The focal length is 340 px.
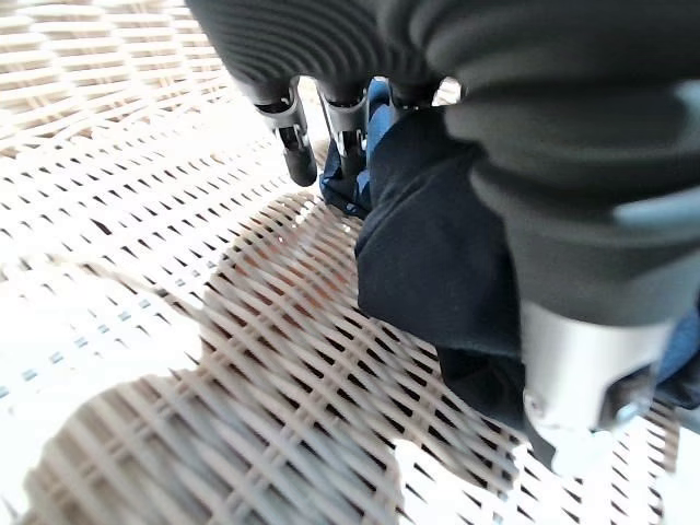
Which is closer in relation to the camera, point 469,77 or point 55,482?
point 469,77

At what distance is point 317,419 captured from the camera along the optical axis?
0.361 feet

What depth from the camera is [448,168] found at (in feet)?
0.30

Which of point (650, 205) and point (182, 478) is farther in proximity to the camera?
point (182, 478)

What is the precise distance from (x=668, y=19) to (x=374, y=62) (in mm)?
51

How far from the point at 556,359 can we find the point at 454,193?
47 mm

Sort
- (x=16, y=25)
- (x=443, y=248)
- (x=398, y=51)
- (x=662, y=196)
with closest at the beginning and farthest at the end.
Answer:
(x=662, y=196) → (x=398, y=51) → (x=443, y=248) → (x=16, y=25)

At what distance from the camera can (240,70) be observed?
0.279 ft

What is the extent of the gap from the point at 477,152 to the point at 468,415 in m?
0.10

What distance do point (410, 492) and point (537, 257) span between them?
0.274 ft

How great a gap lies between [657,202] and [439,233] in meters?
0.05

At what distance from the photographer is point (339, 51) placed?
7.2cm

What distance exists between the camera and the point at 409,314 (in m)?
0.10

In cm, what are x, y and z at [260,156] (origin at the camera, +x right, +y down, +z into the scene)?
(-6.2, -8.1, 22.0)

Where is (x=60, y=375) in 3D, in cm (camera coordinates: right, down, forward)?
(-8.1, 2.5, 9.3)

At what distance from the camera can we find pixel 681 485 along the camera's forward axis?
0.14m

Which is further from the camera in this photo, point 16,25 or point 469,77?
point 16,25

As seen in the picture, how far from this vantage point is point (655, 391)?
0.13 metres

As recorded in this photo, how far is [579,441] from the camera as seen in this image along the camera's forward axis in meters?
0.08

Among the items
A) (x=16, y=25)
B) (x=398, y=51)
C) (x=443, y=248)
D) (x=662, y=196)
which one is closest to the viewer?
(x=662, y=196)

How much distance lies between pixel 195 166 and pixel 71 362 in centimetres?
13.0

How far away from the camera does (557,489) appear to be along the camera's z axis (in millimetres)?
124

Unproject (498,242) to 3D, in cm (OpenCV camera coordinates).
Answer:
(3.5, -1.0, 8.5)
